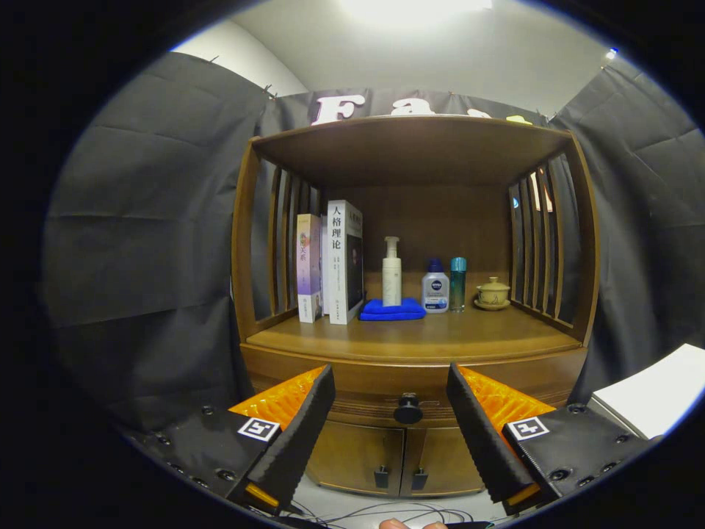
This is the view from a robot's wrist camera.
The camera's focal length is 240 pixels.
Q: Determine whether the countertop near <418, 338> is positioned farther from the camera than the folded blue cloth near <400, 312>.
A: No
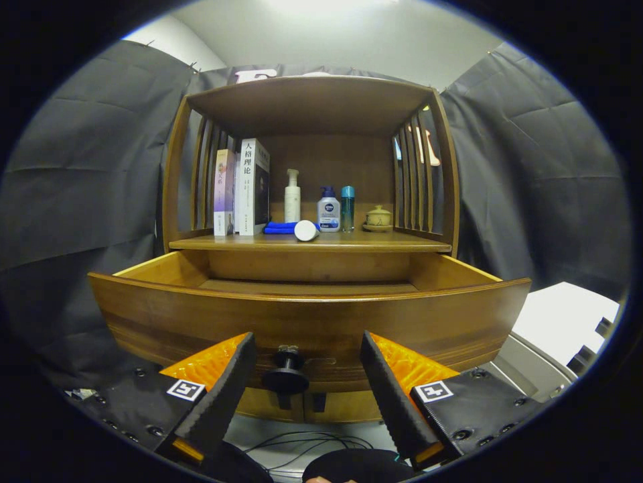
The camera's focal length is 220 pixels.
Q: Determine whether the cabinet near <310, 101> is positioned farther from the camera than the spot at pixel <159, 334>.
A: Yes
